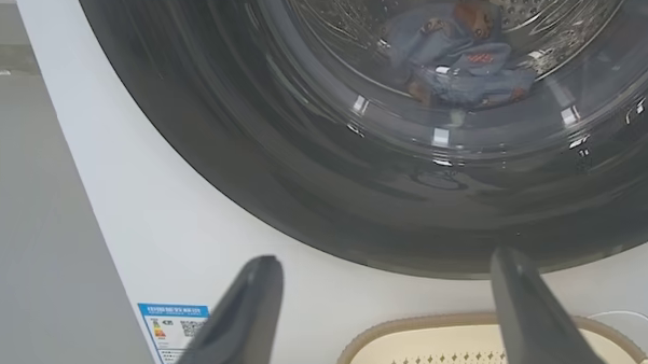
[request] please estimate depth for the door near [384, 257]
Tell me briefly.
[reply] Estimated at 16.0 in.
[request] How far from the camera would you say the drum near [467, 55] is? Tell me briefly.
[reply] The depth is 16.8 in.
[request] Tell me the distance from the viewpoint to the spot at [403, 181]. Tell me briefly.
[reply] Maybe 14.8 in.
